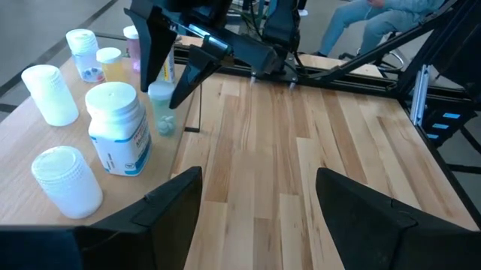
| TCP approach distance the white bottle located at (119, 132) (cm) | 9 |
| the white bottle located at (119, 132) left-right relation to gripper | left |
